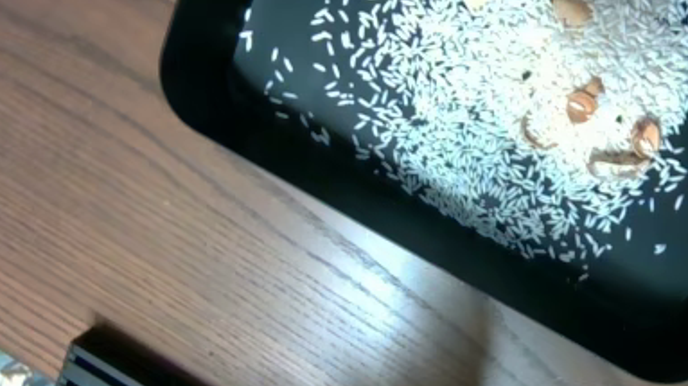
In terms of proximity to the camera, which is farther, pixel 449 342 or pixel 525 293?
pixel 449 342

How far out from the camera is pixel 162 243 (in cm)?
34.3

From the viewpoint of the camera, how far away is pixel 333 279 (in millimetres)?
314

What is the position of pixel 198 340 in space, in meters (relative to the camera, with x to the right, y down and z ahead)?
(-0.084, 0.087, 0.354)

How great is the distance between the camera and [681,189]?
0.793 feet

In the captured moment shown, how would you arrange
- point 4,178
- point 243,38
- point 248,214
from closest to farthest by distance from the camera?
point 243,38
point 248,214
point 4,178

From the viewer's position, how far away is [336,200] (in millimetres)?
266

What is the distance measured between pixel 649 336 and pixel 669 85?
0.387 ft

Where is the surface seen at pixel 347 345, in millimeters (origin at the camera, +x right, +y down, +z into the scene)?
(2, 85, 322)

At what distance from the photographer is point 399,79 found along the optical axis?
0.273m

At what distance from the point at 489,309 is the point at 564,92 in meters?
0.115

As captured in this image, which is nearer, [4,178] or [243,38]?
[243,38]

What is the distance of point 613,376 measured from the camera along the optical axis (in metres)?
0.277

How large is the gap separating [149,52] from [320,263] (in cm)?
13.4

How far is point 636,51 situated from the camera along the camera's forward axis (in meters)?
0.231

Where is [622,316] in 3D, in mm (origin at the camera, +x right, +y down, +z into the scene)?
(135, 60, 263)

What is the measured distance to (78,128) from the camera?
34.0 centimetres

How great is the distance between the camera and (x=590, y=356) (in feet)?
0.914

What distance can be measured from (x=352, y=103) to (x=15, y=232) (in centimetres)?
22.4

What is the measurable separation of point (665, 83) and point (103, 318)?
1.097 ft

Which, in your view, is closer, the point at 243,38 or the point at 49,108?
the point at 243,38

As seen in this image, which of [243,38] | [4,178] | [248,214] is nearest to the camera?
[243,38]

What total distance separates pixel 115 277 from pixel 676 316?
30.7 centimetres
